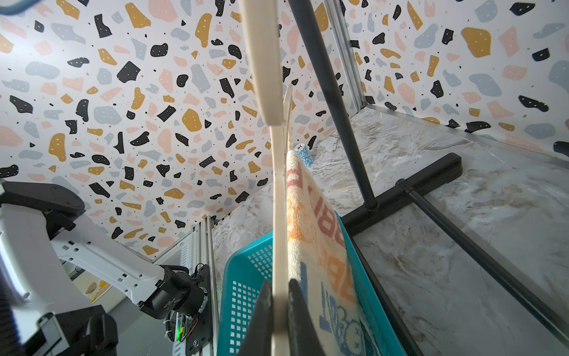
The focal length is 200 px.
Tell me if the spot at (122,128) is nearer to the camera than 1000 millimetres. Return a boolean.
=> true
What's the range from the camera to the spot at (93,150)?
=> ~574 millimetres
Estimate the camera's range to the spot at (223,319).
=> ~349 millimetres
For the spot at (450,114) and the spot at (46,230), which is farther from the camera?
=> the spot at (450,114)
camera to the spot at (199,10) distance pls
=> ~522 millimetres
